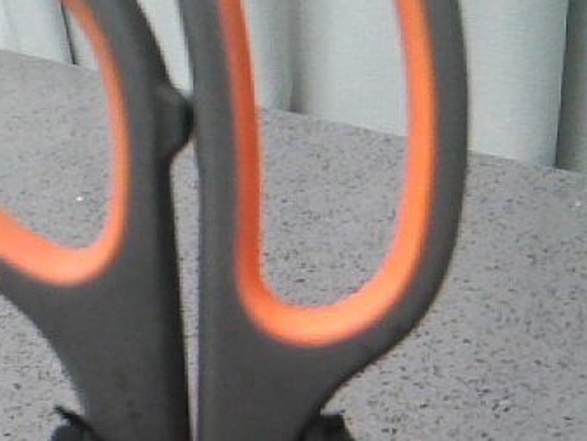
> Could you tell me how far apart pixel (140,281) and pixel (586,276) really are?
0.277 meters.
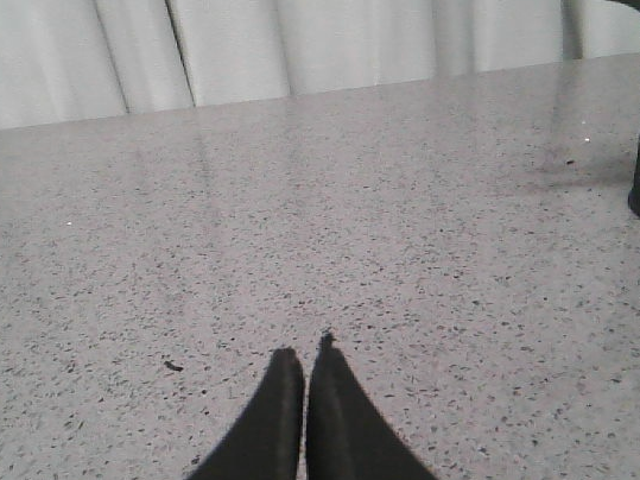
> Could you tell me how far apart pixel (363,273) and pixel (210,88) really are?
0.383 meters.
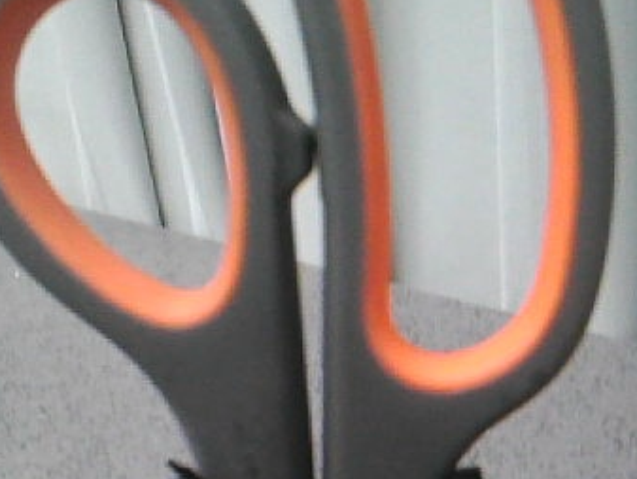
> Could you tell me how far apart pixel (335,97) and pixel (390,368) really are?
0.033 meters.
